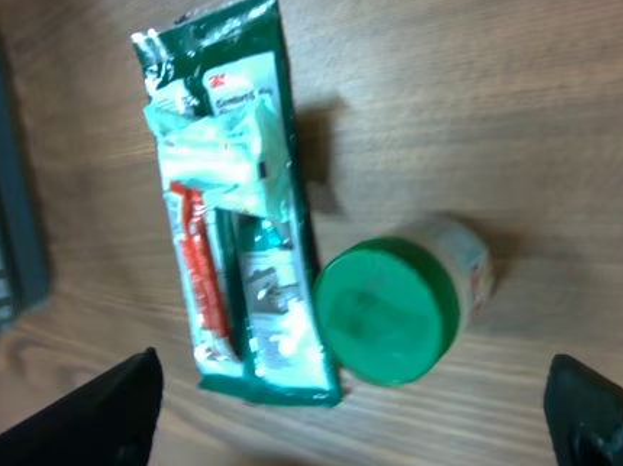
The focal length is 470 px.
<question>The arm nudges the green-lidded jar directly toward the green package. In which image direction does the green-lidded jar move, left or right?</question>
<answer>left</answer>
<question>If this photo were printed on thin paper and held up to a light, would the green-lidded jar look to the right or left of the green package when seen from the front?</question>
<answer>right</answer>
